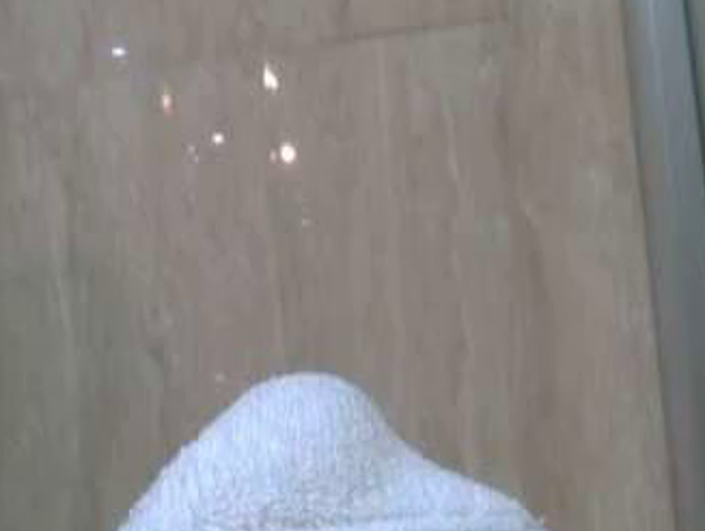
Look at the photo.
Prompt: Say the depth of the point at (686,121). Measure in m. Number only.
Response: 0.479

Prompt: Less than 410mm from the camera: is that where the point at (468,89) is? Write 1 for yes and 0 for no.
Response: 0

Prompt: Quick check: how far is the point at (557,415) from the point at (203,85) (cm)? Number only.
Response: 31.6

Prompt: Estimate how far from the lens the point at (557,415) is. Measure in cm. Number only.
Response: 49.5

